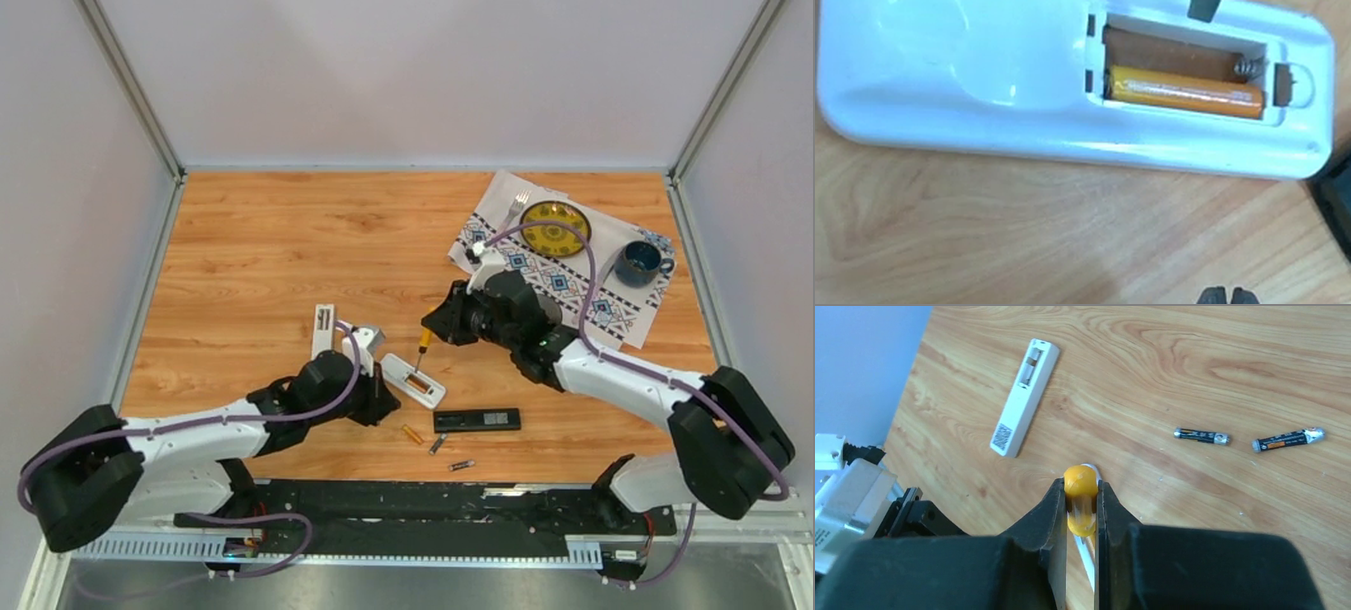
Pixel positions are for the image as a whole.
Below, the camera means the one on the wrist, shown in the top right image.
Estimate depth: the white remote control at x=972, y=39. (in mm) 157 millimeters.
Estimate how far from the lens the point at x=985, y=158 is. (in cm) 17.6 centimeters.
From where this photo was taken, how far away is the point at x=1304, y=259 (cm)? 19.9 centimeters.
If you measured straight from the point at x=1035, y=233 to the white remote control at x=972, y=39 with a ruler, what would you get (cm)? 5.1 centimeters.
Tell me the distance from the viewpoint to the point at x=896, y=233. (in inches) 6.6 inches.
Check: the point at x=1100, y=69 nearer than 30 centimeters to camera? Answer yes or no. Yes.
